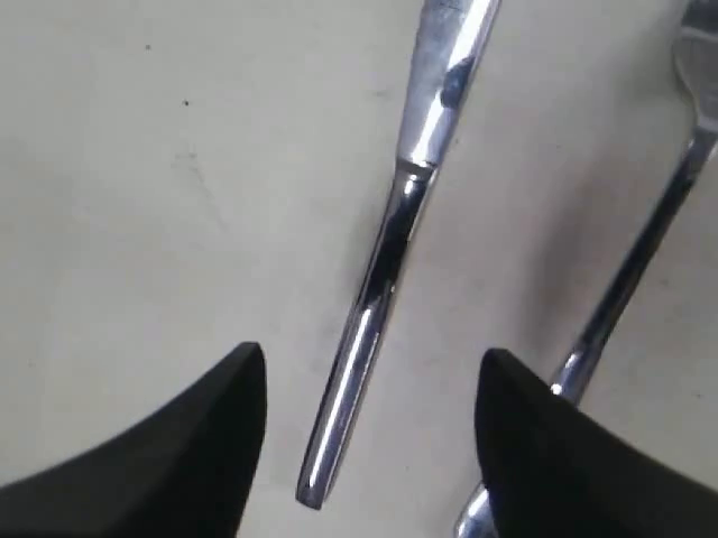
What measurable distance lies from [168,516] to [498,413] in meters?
0.062

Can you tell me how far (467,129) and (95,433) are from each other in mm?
167

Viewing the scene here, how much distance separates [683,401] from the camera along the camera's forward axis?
0.140 m

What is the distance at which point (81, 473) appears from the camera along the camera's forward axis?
66mm

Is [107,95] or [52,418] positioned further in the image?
[52,418]

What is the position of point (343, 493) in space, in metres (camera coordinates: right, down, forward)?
(-0.004, 0.079, 0.178)

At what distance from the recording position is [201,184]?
16.3cm

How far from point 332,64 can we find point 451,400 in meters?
0.098

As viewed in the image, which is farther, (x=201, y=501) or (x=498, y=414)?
(x=498, y=414)

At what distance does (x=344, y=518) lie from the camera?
0.180 m

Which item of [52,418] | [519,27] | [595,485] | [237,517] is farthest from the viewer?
[52,418]

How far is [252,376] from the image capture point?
0.104 metres

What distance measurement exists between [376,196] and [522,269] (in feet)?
0.140

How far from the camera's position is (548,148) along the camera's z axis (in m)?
0.134

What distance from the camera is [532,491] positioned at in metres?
0.087

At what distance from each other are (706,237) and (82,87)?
0.173 meters

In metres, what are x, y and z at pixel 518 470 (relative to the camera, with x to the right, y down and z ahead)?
(0.027, 0.037, 0.093)

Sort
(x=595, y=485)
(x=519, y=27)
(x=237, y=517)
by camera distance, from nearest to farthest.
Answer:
(x=595, y=485)
(x=237, y=517)
(x=519, y=27)

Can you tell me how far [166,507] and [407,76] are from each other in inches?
4.34

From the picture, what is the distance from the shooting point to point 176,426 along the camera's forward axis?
8.0 cm

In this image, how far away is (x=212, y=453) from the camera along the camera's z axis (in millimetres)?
83

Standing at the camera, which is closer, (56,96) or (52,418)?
(56,96)

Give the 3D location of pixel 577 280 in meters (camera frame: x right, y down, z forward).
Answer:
(0.055, 0.009, 0.140)
